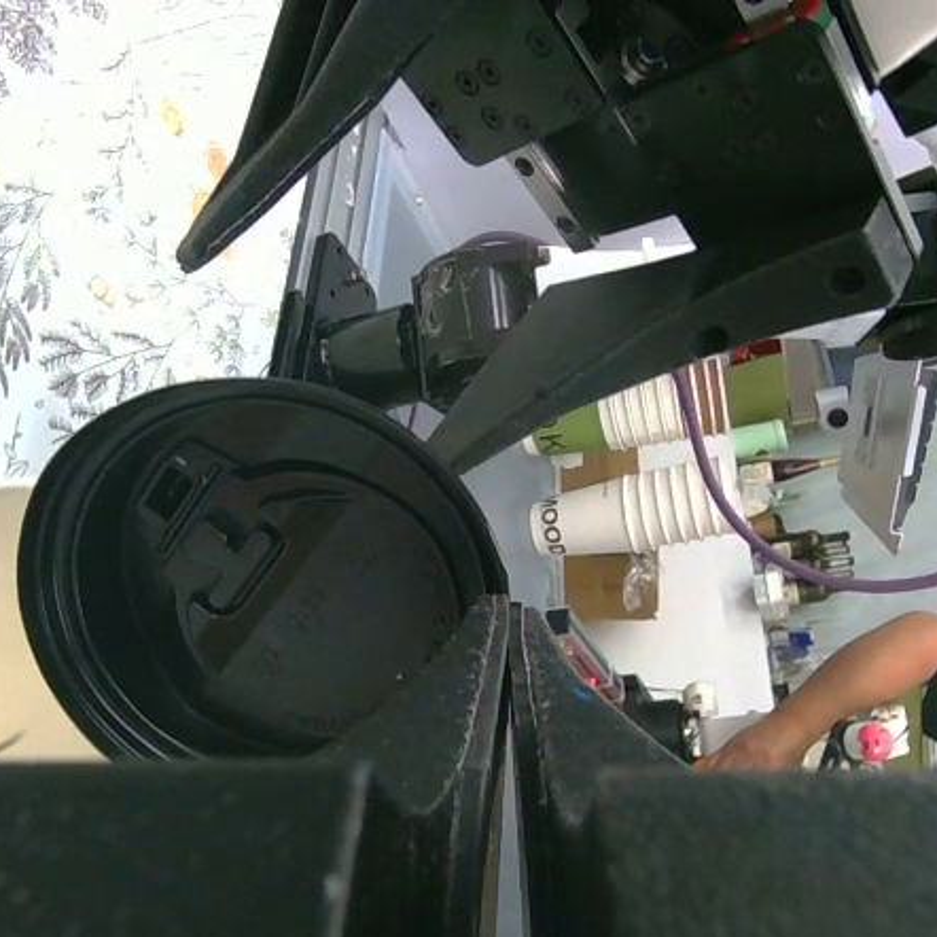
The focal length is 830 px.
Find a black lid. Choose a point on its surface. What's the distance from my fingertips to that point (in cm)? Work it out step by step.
Where the fingertips would meet: pixel (507, 617), depth ≈ 14.9 cm
Black lid: pixel (251, 556), depth ≈ 16.0 cm
Forward = object depth − fingertip depth = 16.0 − 14.9 = 1.1 cm
Right of the fingertips ≈ -4.9 cm
Down from the fingertips ≈ -1.0 cm
Straight-line distance = √(forward² + right² + down²) = √(1.1² + (-4.9)² + (-1.0)²) = 5.1 cm
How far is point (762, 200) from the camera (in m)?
0.19
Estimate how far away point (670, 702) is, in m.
1.09
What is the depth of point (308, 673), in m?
0.17
